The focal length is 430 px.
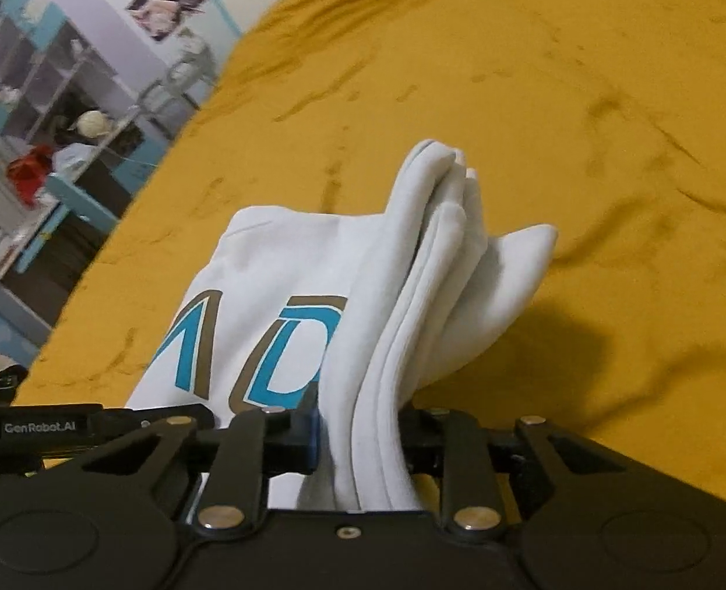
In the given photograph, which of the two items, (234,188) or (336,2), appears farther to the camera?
(336,2)

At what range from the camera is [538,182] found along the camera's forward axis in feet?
1.06

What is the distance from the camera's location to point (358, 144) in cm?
56.5

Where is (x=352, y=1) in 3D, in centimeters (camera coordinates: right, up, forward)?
(-2.4, 91.4, 112.4)

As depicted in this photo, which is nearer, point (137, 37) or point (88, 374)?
point (88, 374)

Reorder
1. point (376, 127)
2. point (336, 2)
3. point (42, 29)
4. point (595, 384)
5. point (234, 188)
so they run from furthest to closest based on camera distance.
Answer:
point (42, 29) → point (336, 2) → point (234, 188) → point (376, 127) → point (595, 384)

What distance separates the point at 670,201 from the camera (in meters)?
0.23

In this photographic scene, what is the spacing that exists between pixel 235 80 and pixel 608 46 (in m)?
1.24

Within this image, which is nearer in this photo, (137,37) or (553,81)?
(553,81)

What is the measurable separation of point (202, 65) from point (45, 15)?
905 mm

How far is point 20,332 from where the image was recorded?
1892mm

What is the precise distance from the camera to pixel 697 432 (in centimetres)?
14.6

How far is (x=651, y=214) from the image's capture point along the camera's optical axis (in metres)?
0.24

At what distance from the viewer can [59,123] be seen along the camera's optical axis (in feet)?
6.94

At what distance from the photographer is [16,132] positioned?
1.91 meters

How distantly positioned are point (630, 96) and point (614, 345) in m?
0.27

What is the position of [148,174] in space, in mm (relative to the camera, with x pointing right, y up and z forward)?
(-1029, 580, 1841)

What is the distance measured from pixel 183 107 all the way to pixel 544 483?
2028mm

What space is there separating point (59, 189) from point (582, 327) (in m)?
1.47

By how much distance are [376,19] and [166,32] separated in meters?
1.25

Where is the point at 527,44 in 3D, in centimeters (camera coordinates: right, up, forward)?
(23.1, 34.6, 49.7)

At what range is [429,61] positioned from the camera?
637 millimetres

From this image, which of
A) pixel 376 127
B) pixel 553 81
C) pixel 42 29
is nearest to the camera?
pixel 553 81
